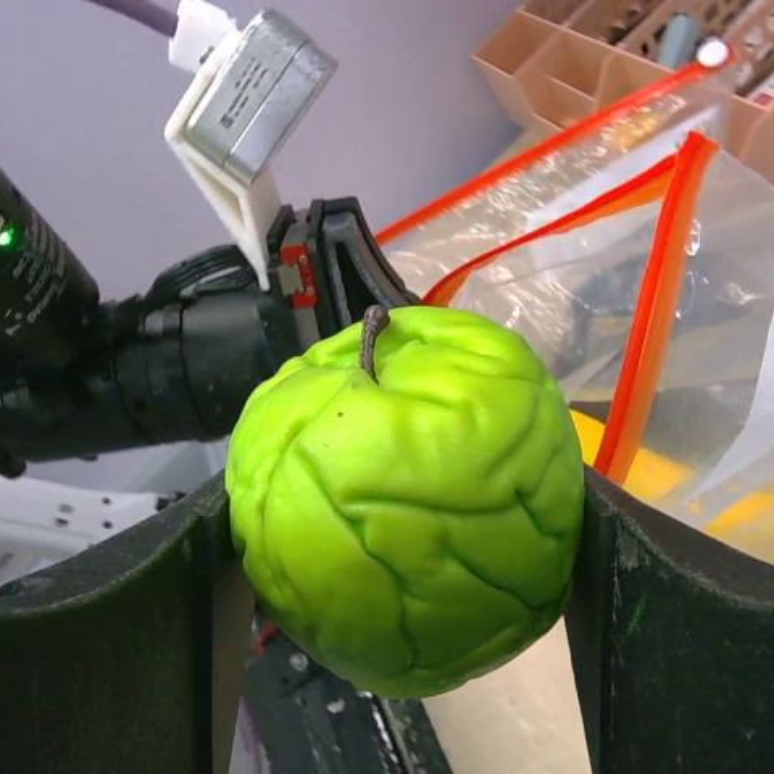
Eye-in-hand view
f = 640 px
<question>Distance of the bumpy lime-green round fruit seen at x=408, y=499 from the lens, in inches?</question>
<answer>4</answer>
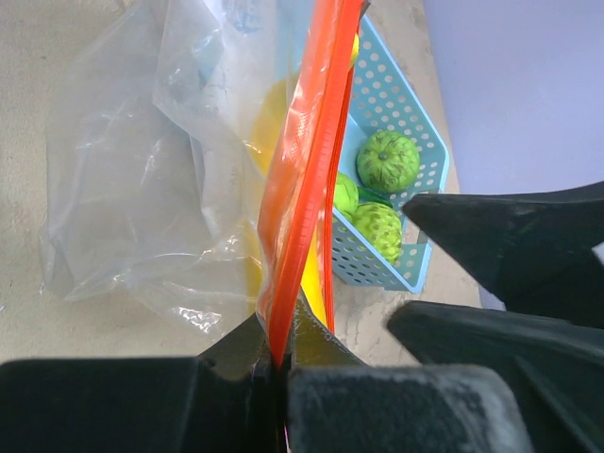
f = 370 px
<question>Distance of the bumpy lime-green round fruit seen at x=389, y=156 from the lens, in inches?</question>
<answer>16</answer>
